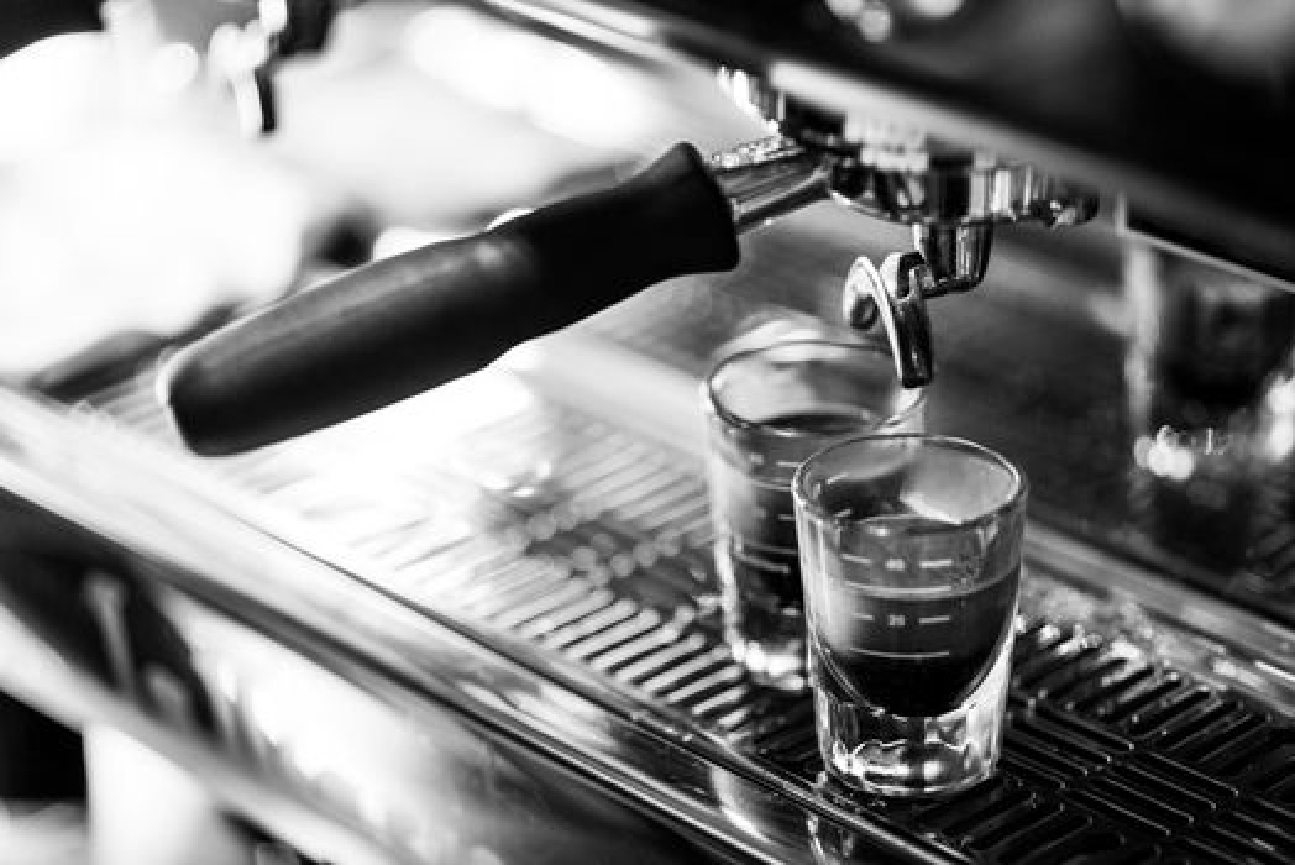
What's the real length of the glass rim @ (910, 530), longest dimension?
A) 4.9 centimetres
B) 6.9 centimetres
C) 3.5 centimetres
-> A
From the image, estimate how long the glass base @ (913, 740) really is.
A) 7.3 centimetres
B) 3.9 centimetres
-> B
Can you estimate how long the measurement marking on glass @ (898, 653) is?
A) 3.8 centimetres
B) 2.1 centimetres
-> B
